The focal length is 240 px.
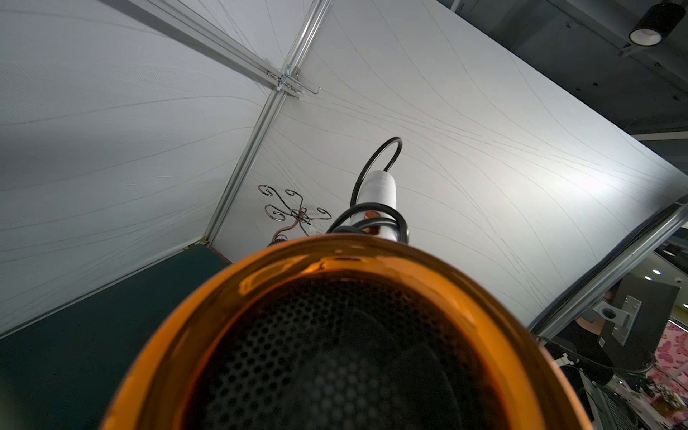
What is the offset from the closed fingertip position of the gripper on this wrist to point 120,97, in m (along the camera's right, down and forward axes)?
(-0.332, -0.206, 0.269)

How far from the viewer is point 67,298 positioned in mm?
482

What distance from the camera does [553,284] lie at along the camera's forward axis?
2.275ft

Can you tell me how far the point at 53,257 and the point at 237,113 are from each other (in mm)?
439

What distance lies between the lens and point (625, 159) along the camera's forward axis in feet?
1.985

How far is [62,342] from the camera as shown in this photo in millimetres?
433

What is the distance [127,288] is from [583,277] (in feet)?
3.888

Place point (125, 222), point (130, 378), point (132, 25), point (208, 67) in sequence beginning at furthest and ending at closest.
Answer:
point (125, 222)
point (208, 67)
point (132, 25)
point (130, 378)

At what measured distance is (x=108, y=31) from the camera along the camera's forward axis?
0.308 meters

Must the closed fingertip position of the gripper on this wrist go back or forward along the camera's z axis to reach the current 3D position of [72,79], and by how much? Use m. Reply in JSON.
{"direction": "forward", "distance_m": 0.209}

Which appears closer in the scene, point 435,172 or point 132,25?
point 132,25

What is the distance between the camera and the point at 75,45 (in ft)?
0.948

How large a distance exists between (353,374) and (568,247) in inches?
34.39

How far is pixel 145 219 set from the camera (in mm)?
557

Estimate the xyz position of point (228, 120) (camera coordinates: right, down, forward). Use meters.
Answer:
(-0.286, -0.208, 0.619)

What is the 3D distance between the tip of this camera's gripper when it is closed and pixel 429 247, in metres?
0.703

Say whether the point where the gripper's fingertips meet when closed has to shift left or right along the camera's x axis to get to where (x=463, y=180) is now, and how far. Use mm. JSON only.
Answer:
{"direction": "right", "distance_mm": 352}

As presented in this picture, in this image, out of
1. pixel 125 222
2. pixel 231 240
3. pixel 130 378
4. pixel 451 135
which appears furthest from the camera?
pixel 231 240

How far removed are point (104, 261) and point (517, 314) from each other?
3.555ft

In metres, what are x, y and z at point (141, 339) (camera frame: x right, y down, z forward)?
(-0.416, 0.259, 0.504)

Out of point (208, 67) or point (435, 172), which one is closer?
point (208, 67)

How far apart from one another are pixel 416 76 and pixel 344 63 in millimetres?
205

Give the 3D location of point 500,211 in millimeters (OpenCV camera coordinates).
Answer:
(453, 12, 684)

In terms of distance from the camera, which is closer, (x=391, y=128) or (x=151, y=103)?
(x=151, y=103)

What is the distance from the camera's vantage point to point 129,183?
46.5cm

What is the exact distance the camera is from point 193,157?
58.2cm

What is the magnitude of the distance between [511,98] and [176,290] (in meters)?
0.993
